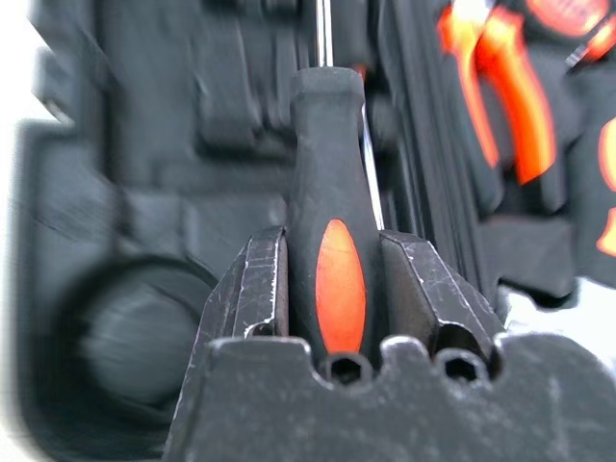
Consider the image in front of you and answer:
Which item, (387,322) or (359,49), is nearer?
(387,322)

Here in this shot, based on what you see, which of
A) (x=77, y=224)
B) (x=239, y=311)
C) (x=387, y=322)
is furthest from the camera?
(x=77, y=224)

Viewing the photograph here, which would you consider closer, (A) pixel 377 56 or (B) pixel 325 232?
(B) pixel 325 232

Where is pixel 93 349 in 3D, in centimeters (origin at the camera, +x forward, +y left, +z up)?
(10.4, 5.8, -3.4)

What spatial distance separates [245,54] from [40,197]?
89mm

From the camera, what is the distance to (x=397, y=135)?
0.151m

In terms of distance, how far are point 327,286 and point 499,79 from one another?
0.154 metres

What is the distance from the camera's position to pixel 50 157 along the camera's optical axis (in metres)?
0.113

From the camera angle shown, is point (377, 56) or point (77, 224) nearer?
point (77, 224)

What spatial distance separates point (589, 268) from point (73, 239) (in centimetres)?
19.5

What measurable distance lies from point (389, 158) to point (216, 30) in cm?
8.5

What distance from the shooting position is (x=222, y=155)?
0.449 ft

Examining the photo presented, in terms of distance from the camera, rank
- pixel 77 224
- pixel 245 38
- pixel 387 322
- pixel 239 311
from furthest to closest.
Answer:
pixel 245 38, pixel 77 224, pixel 387 322, pixel 239 311

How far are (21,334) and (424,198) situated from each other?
133 millimetres

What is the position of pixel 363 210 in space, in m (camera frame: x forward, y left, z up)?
(0.090, -0.014, 0.004)

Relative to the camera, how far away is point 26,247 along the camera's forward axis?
0.340ft

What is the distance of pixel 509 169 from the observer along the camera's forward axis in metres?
0.165

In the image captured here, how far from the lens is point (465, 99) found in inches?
6.33

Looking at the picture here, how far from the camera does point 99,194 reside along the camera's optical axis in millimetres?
116

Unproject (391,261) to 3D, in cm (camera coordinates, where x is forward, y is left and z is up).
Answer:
(8.3, -1.9, -0.7)

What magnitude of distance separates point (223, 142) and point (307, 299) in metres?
0.080

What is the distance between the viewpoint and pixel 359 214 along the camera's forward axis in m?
0.089

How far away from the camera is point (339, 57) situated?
15.9cm
